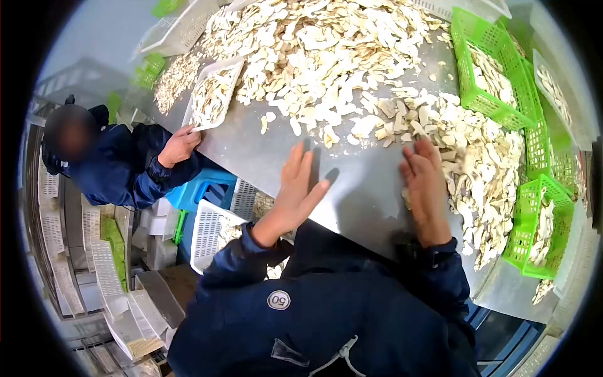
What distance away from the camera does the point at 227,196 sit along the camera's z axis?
1094 mm

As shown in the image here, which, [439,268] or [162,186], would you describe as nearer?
[439,268]

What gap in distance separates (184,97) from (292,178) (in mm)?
630

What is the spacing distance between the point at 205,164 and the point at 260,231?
2.494 ft

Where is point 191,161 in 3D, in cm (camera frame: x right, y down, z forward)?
(-56.2, -11.5, 76.3)

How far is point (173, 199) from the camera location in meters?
0.831

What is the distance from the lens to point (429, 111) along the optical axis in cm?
34.2

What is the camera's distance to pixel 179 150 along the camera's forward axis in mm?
449

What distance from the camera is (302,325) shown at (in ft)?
0.599

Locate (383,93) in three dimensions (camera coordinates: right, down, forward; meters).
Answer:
(0.161, -0.210, 0.377)

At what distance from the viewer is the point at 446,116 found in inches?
12.57

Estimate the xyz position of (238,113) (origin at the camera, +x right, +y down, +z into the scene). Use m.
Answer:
(-0.199, -0.199, 0.470)

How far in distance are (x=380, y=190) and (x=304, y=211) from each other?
0.520 feet

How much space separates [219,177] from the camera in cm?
96.8

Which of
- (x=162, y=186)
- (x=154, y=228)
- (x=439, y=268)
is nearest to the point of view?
(x=439, y=268)

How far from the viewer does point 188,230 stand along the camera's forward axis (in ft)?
5.075

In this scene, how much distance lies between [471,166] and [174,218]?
195.7 cm

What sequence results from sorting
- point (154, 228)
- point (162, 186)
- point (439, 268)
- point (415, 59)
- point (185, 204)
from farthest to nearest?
point (154, 228) > point (185, 204) > point (162, 186) > point (415, 59) > point (439, 268)

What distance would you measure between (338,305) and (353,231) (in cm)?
17.8

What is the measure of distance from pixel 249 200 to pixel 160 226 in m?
1.004

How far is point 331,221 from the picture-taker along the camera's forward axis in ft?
1.247

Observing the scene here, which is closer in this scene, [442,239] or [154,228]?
[442,239]
